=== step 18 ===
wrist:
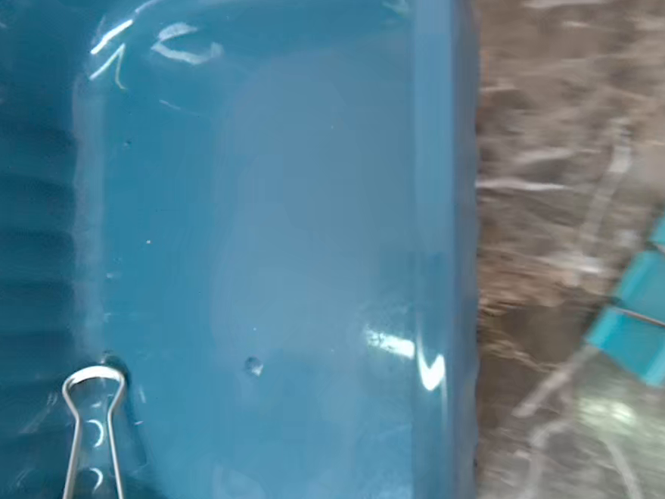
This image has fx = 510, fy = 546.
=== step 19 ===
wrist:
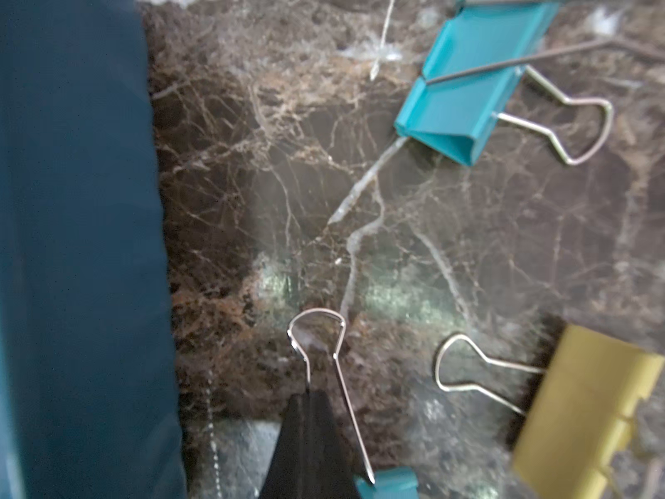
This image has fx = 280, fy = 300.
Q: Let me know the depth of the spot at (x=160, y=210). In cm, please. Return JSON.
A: {"estimate_cm": 9.0}
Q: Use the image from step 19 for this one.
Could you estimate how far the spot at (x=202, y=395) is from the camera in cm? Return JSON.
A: {"estimate_cm": 10.5}
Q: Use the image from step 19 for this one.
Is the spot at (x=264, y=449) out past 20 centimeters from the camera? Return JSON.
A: {"estimate": false}
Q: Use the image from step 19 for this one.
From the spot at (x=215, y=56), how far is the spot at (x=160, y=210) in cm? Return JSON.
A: {"estimate_cm": 5.4}
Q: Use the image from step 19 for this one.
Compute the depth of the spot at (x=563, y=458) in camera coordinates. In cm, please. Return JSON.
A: {"estimate_cm": 9.1}
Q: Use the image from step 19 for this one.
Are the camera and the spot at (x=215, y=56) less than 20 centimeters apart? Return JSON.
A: {"estimate": true}
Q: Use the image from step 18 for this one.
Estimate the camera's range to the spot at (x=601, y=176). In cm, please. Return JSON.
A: {"estimate_cm": 16.2}
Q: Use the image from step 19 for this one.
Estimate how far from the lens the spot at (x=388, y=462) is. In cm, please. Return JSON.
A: {"estimate_cm": 10.8}
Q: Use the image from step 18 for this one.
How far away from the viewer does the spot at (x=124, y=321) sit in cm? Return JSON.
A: {"estimate_cm": 17.8}
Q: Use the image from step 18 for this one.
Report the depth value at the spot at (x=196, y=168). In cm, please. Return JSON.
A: {"estimate_cm": 16.9}
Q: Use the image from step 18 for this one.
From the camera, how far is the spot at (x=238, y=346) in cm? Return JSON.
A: {"estimate_cm": 16.2}
